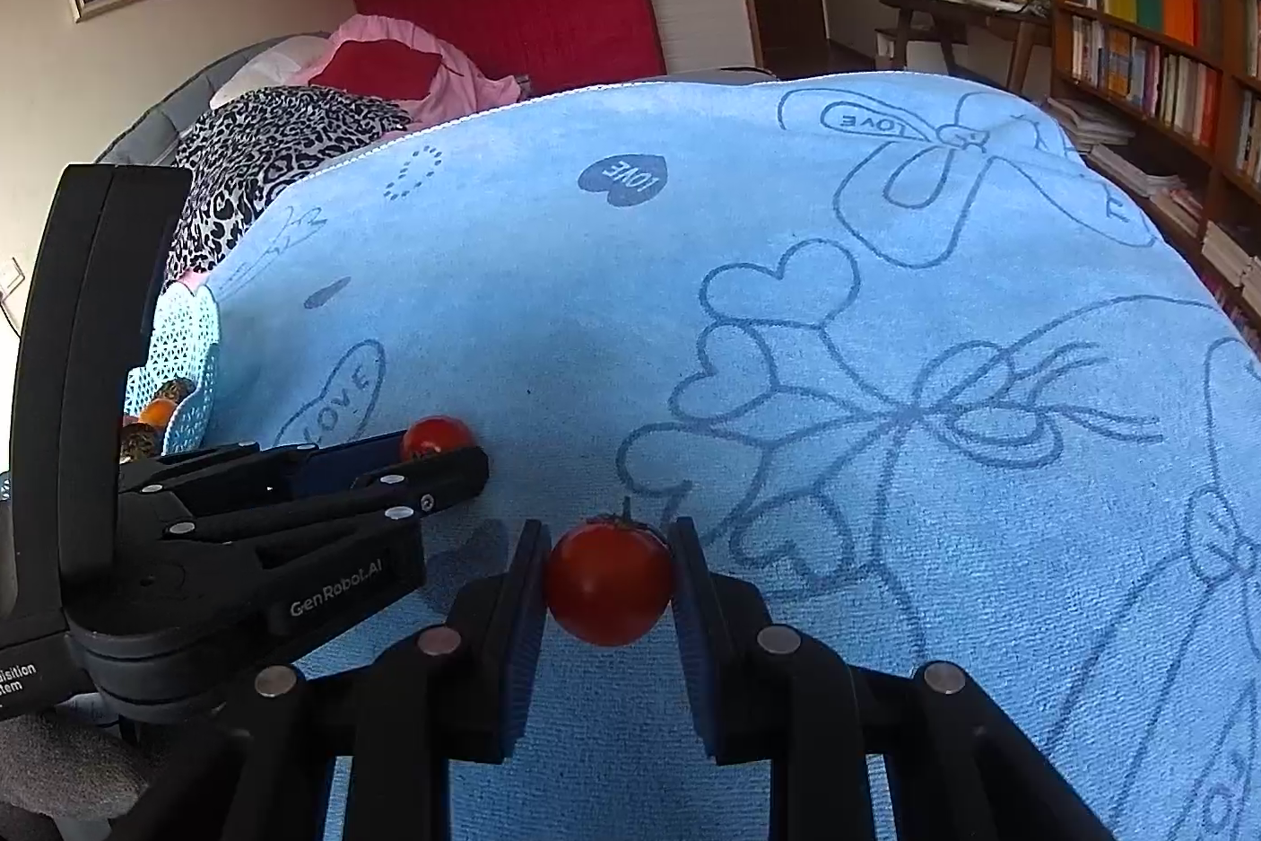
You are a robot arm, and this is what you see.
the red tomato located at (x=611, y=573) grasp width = 3 centimeters
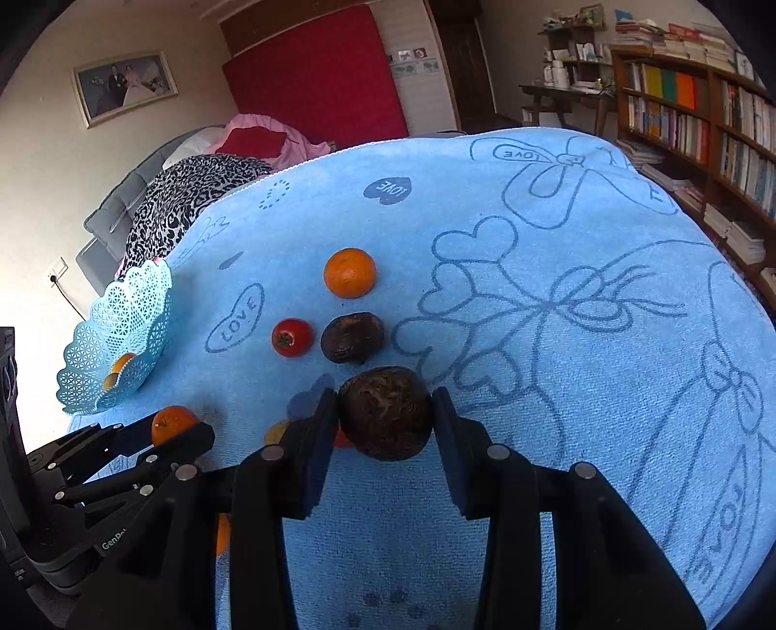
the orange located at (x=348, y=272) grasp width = 4 centimeters
